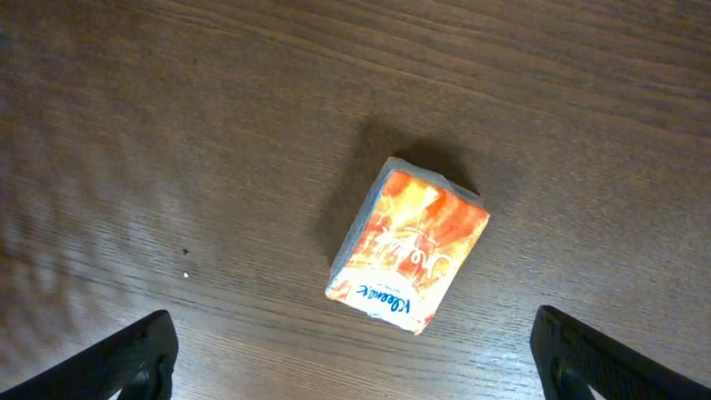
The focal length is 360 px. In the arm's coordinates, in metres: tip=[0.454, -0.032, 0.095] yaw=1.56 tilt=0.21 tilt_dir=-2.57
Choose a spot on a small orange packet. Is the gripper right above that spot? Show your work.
Small orange packet: pixel (418, 227)
Spot straight below the gripper: (374, 229)
Error right in the picture ~ 0.020 m
Error up in the picture ~ 0.001 m
Picture right, in the arm's axes = (cos(yaw), sin(yaw)) = (cos(1.56), sin(1.56)) = (0.011, 1.000)
Picture up, in the arm's axes = (-sin(yaw), cos(yaw)) = (-1.000, 0.011)
Move = error right * picture right + error up * picture up = 0.020 * (0.011, 1.000) + 0.001 * (-1.000, 0.011) = (-0.001, 0.020) m
Goal = tip + move = (0.454, -0.032) + (-0.001, 0.020) = (0.453, -0.012) m
Length of the move = sqrt((-0.001)**2 + 0.020**2) = 0.02002 m
Lined up (within 0.02 m)? 0.02002 >= 0.02, so no
